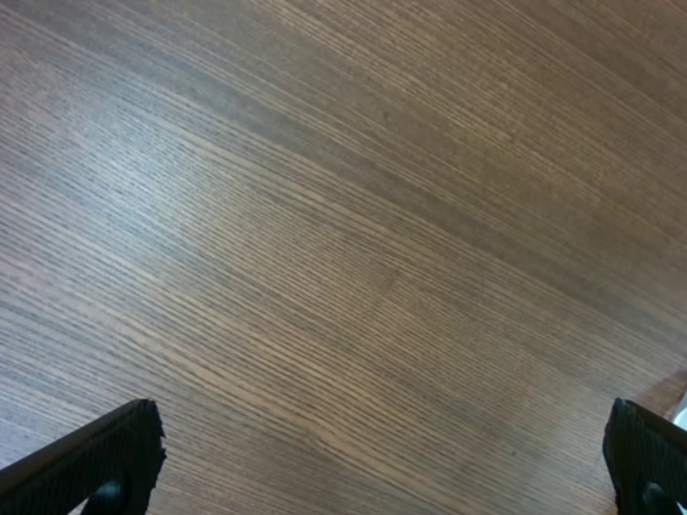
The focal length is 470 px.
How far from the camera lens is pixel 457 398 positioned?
0.250 metres

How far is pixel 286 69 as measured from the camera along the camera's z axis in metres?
0.246

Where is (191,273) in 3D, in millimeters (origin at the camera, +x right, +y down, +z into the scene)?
(-74, 8, 235)

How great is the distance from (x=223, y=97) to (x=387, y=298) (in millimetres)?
133

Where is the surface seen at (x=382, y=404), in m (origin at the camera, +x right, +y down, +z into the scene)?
(0.021, 0.078, 0.245)

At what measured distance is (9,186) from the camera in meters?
0.227

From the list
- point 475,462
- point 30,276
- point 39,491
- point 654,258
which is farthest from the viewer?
point 654,258

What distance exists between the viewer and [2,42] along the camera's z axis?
23.0 cm

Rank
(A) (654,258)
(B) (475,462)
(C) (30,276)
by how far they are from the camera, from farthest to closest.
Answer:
(A) (654,258)
(B) (475,462)
(C) (30,276)

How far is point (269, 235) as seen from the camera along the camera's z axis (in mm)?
241

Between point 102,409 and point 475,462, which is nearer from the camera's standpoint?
point 102,409

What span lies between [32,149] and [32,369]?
0.102 meters

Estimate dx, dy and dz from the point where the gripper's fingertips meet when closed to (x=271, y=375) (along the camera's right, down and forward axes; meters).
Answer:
(-0.044, 0.025, 0.143)

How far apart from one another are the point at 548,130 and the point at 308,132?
0.464 feet

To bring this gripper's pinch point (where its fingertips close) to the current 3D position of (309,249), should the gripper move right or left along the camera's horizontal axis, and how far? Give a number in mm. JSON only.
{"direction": "left", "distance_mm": 25}

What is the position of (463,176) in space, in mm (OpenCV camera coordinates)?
(68, -45, 257)

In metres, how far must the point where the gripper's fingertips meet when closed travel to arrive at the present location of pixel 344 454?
0.161

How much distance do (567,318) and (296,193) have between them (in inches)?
6.72

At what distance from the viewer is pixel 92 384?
227 millimetres

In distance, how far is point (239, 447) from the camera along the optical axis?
235mm

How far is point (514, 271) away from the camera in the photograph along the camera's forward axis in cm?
25.8

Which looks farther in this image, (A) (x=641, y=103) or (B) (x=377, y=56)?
(A) (x=641, y=103)

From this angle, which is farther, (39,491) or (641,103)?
(641,103)

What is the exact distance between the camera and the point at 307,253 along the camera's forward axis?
243 millimetres

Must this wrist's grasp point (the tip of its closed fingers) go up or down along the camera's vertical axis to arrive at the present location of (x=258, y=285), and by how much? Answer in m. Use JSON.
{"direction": "up", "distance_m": 0.020}

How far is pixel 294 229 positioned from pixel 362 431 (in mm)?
111

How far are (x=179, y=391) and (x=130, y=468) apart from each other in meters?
0.151
